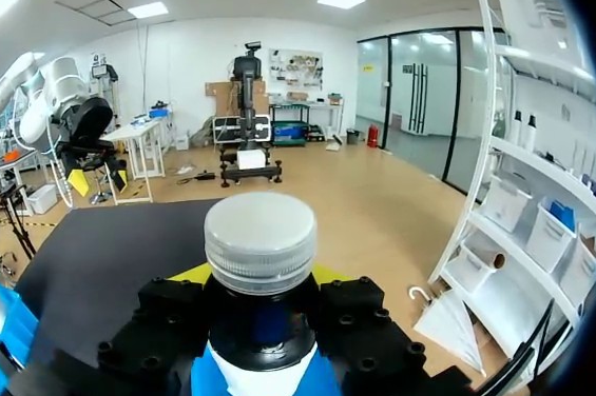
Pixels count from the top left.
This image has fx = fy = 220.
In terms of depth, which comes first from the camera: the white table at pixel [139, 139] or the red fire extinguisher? white table
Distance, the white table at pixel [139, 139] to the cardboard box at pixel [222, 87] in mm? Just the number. 2254
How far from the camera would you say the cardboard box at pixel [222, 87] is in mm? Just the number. 3602
